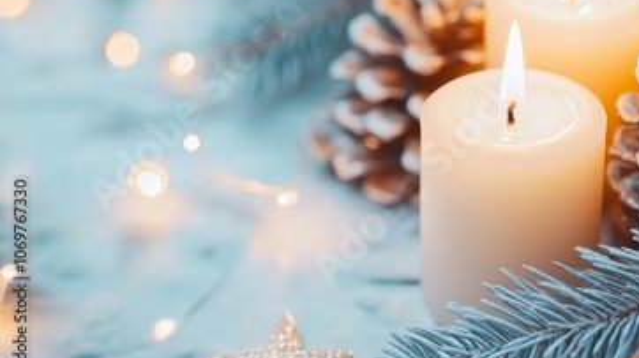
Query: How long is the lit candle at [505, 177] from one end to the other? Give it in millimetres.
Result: I'd say 93mm.
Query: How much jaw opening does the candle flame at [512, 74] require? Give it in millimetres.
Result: Close to 7mm.
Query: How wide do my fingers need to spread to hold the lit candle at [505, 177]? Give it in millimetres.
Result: It measures about 65mm.
